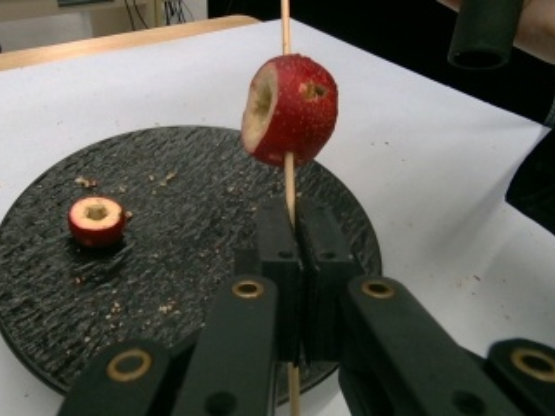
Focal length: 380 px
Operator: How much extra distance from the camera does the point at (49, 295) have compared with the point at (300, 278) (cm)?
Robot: 9.0 cm
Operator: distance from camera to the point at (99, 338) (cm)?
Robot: 16.2 cm
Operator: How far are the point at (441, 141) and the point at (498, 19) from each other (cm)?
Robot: 23.1 cm
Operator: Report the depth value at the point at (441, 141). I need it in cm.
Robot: 37.7 cm
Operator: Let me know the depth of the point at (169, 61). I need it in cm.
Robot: 41.8 cm
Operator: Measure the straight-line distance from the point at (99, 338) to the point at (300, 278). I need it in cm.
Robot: 12.5 cm
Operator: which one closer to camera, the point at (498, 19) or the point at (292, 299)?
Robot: The point at (292, 299)
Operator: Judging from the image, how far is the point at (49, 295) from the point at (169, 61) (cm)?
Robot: 32.4 cm
